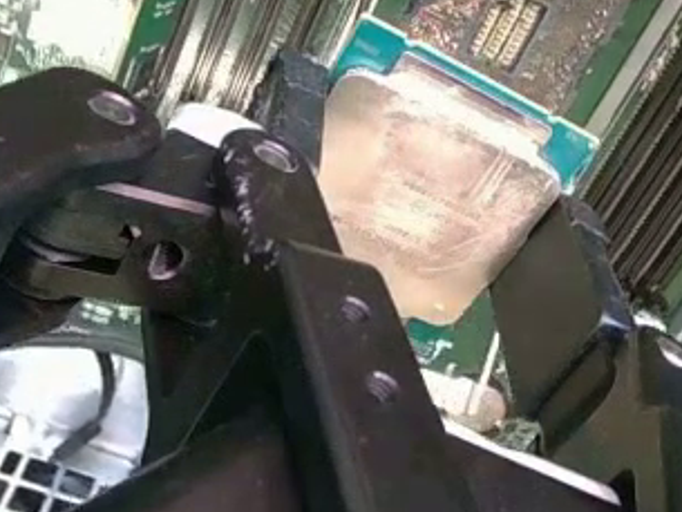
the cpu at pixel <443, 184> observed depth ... 6 inches
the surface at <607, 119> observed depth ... 9 inches
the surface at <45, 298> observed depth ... 4 inches
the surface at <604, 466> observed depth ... 4 inches
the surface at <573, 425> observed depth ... 5 inches
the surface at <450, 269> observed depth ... 6 inches
